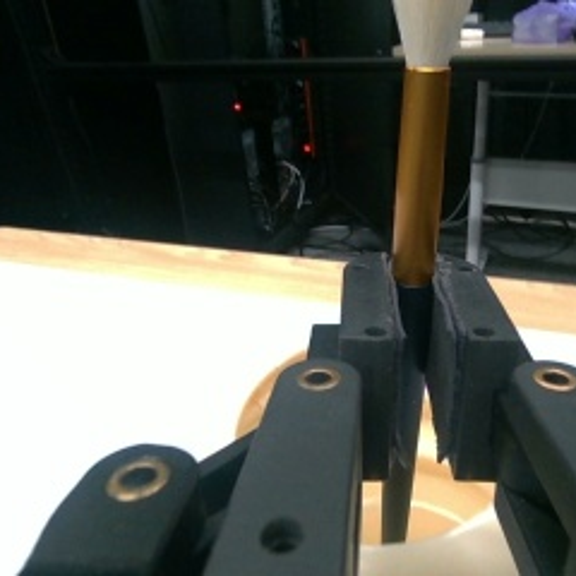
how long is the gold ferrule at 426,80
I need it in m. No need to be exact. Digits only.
0.04

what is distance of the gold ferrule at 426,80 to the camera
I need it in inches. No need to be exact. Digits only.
3

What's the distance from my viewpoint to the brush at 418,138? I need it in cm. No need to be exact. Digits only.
9

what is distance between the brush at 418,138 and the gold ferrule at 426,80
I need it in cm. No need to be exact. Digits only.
1

